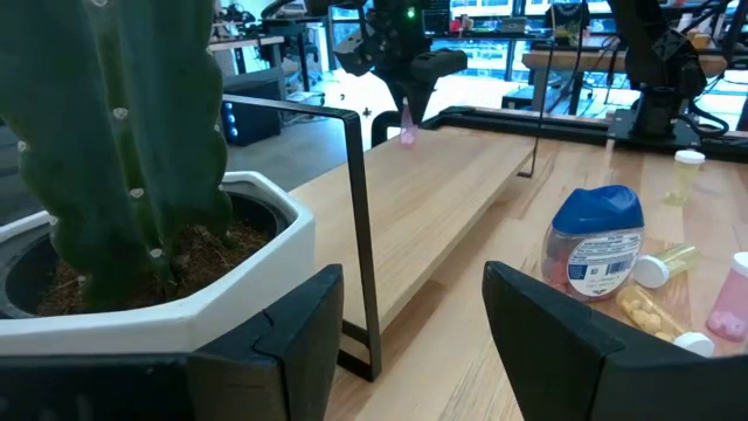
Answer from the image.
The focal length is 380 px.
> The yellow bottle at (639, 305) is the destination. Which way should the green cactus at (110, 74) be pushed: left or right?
Right
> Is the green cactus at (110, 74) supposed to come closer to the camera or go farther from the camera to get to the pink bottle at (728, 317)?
Farther
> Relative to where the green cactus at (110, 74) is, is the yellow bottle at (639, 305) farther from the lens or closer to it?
Farther
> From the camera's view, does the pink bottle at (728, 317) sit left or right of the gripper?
Right
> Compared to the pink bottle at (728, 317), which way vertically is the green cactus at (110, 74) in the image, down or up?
Up
